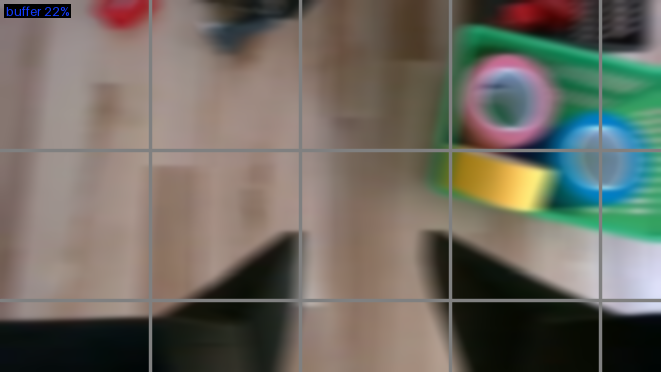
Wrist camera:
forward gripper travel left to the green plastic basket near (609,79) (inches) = 6
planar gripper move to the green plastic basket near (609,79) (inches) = 7 right / 2 up
